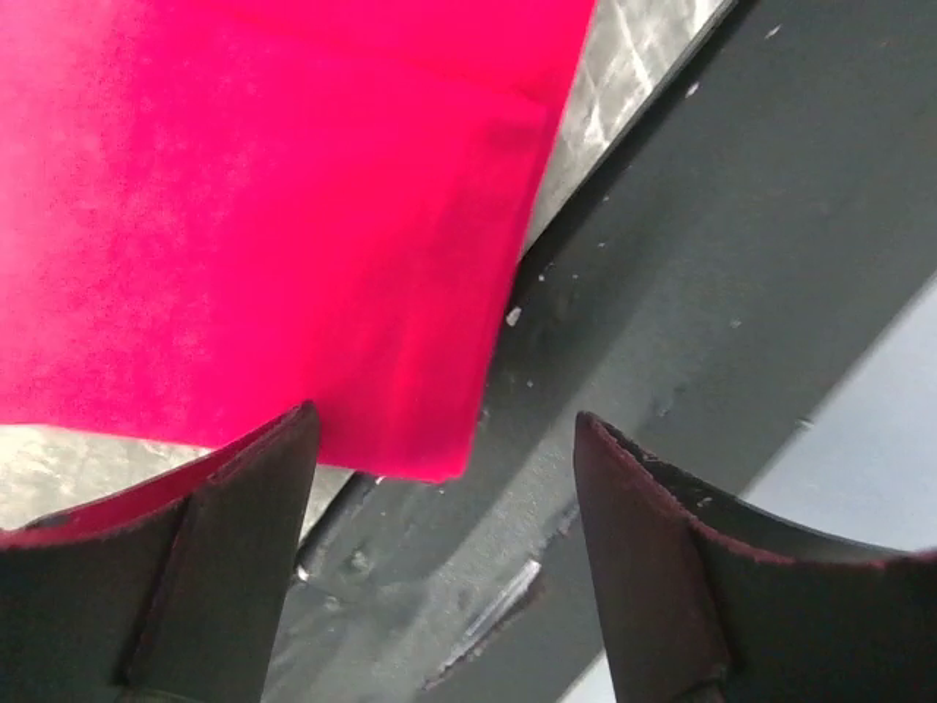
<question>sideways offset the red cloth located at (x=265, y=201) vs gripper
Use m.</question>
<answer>0.043 to the left</answer>
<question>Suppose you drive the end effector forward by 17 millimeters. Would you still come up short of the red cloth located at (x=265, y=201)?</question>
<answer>yes</answer>
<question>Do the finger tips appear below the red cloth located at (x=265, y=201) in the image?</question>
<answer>yes</answer>
